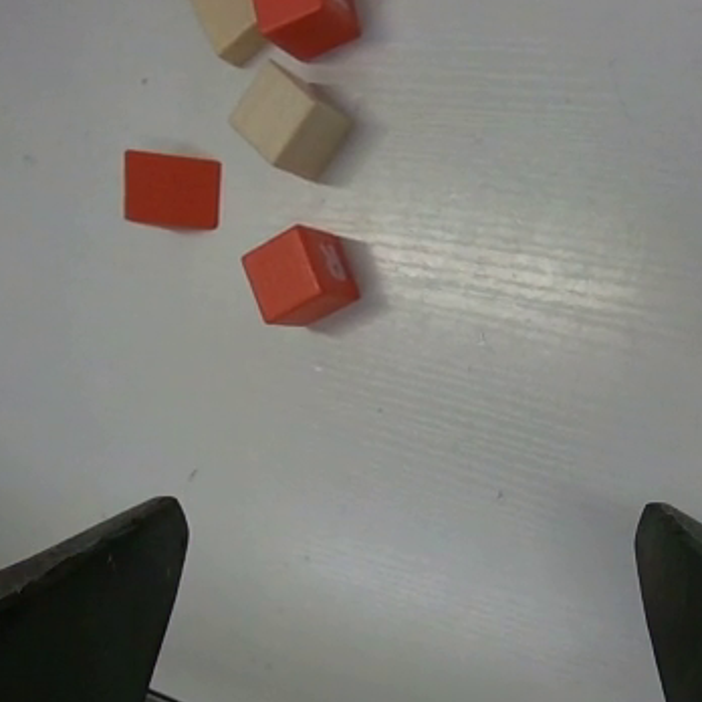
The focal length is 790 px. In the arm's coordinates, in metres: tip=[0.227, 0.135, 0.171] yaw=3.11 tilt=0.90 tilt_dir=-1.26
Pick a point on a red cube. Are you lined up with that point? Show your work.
Red cube: at (305, 5)
Where the gripper would land if it went straight down: (590, 455)
Offset right in the picture ≈ -0.098 m
Offset up in the picture ≈ 0.166 m
Picture right, in the arm's axes = (cos(yaw), sin(yaw)) = (cos(3.11), sin(3.11)) = (-1.000, 0.032)
Picture up, in the arm's axes = (-sin(yaw), cos(yaw)) = (-0.032, -1.000)
Move = offset right × picture right + offset up × picture up = -0.098 × (-1.000, 0.032) + 0.166 × (-0.032, -1.000) = (0.093, -0.169) m
Goal = tip + move = (0.227, 0.135) + (0.093, -0.169) = (0.320, -0.034) m
Length of the move = √(0.093² + (-0.169)²) = 0.193 m
Lined up (within 0.02 m)? 0.193 ≥ 0.02, so no
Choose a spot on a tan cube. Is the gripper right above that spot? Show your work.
Tan cube: at (283, 115)
Where the gripper would land if it went straight down: (590, 455)
Offset right in the picture ≈ -0.108 m
Offset up in the picture ≈ 0.127 m
Picture right, in the arm's axes = (cos(yaw), sin(yaw)) = (cos(3.11), sin(3.11)) = (-1.000, 0.032)
Picture up, in the arm's axes = (-sin(yaw), cos(yaw)) = (-0.032, -1.000)
Move = offset right × picture right + offset up × picture up = -0.108 × (-1.000, 0.032) + 0.127 × (-0.032, -1.000) = (0.104, -0.130) m
Goal = tip + move = (0.227, 0.135) + (0.104, -0.130) = (0.331, 0.005) m
Length of the move = √(0.104² + (-0.130)²) = 0.166 m
Lined up (within 0.02 m)? 0.166 ≥ 0.02, so no
